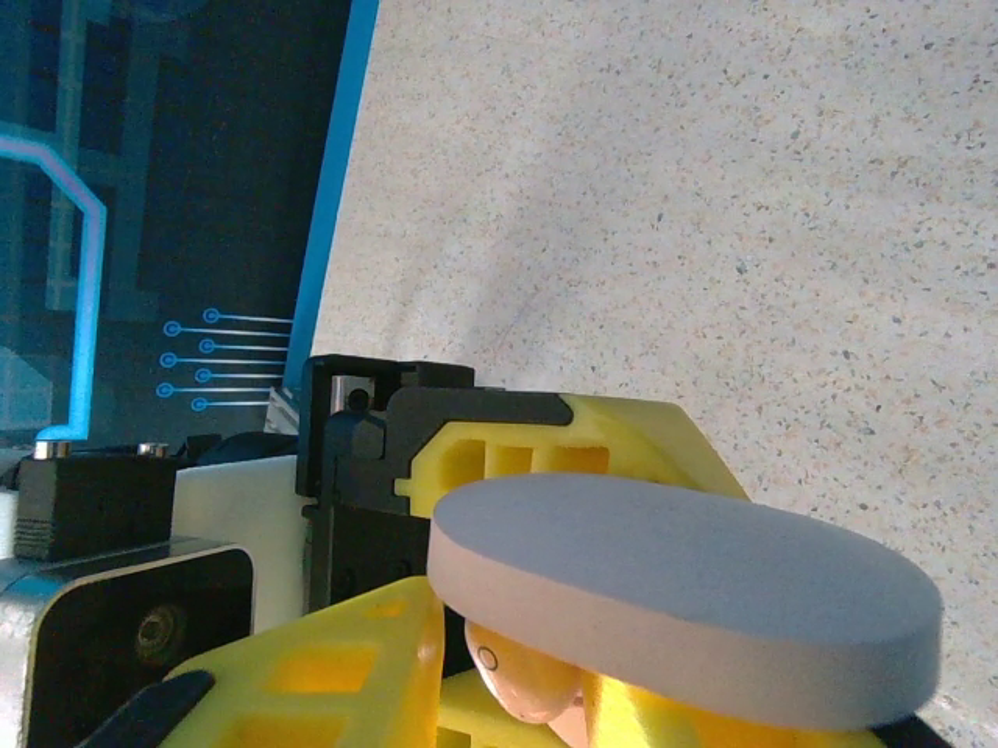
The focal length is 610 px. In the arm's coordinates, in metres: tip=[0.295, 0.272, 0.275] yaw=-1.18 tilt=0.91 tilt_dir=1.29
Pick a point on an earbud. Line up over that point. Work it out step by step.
Earbud: at (523, 678)
Spot straight below the gripper: (914, 473)
Error right in the picture ≈ 0.008 m (measured in the arm's xy plane; from this camera angle, the point appears left of the landing spot)
Error up in the picture ≈ -0.008 m
Picture right, in the arm's axes = (cos(yaw), sin(yaw)) = (cos(-1.18), sin(-1.18)) = (0.381, -0.925)
Picture up, in the arm's axes = (-sin(yaw), cos(yaw)) = (0.925, 0.381)
Move = error right * picture right + error up * picture up = 0.008 * (0.381, -0.925) + (-0.008) * (0.925, 0.381) = (-0.004, -0.010) m
Target = tip + move = (0.295, 0.272) + (-0.004, -0.010) = (0.291, 0.262) m
Length of the move = sqrt((-0.004)^2 + (-0.010)^2) = 0.011 m
Lined up before the move (within 0.02 m)? 0.011 < 0.02, so yes
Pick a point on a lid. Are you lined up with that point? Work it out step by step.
Lid: at (686, 592)
Spot straight below the gripper: (914, 473)
Error right in the picture ≈ 0.036 m (measured in the arm's xy plane; from this camera angle, the point appears left of the landing spot)
Error up in the picture ≈ 0.011 m (measured in the arm's xy plane; from this camera angle, the point appears below the landing spot)
Picture right, in the arm's axes = (cos(yaw), sin(yaw)) = (cos(-1.18), sin(-1.18)) = (0.381, -0.925)
Picture up, in the arm's axes = (-sin(yaw), cos(yaw)) = (0.925, 0.381)
Move = error right * picture right + error up * picture up = 0.036 * (0.381, -0.925) + 0.011 * (0.925, 0.381) = (0.024, -0.029) m
Target = tip + move = (0.295, 0.272) + (0.024, -0.029) = (0.319, 0.243) m
Length of the move = sqrt(0.024^2 + (-0.029)^2) = 0.038 m
Lined up (within 0.02 m)? 0.038 >= 0.02, so no
